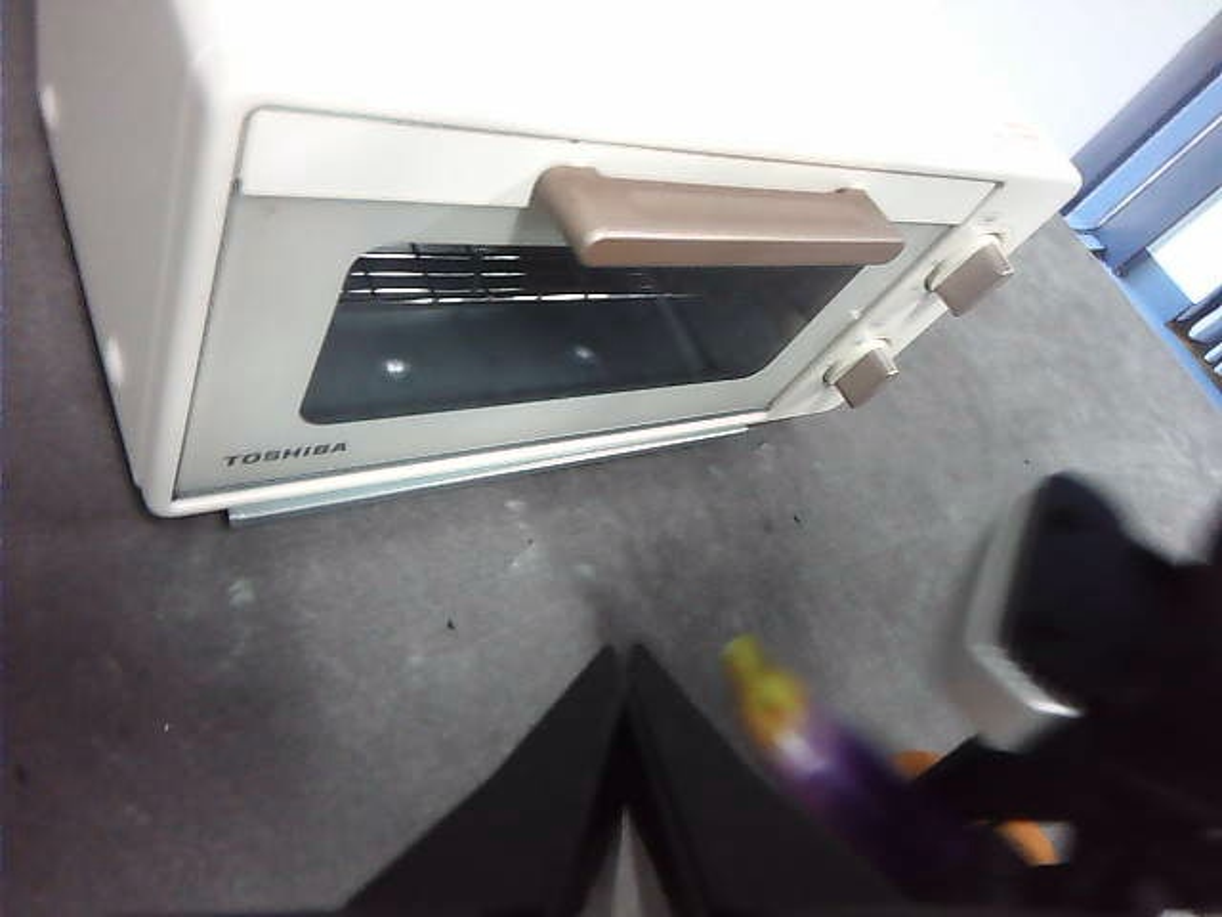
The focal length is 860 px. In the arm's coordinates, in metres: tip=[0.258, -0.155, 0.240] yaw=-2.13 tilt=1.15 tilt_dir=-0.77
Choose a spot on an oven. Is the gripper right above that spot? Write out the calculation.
Oven: at (191, 230)
Where the gripper would land: below the picture
Error right in the picture ≈ -0.092 m
Error up in the picture ≈ 0.117 m
Picture right, in the arm's axes = (cos(yaw), sin(yaw)) = (cos(-2.13), sin(-2.13)) = (-0.531, -0.848)
Picture up, in the arm's axes = (-sin(yaw), cos(yaw)) = (0.848, -0.531)
Move = error right · picture right + error up · picture up = -0.092 · (-0.531, -0.848) + 0.117 · (0.848, -0.531) = (0.148, 0.016) m
Goal = tip + move = (0.258, -0.155) + (0.148, 0.016) = (0.406, -0.139) m
Length of the move = √(0.148² + 0.016²) = 0.149 m
Lined up (within 0.02 m)? 0.149 ≥ 0.02, so no
